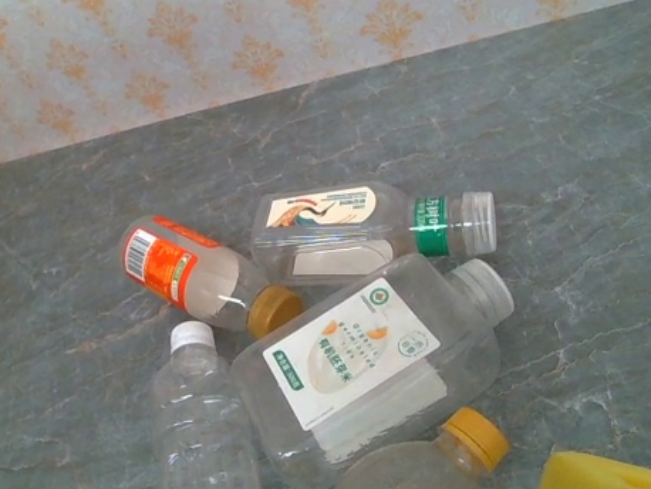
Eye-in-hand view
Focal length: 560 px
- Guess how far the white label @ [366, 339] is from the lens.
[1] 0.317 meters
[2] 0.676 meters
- [1] 0.317 meters
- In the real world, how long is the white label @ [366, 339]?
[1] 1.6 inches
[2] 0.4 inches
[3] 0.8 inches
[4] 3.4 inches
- [4] 3.4 inches
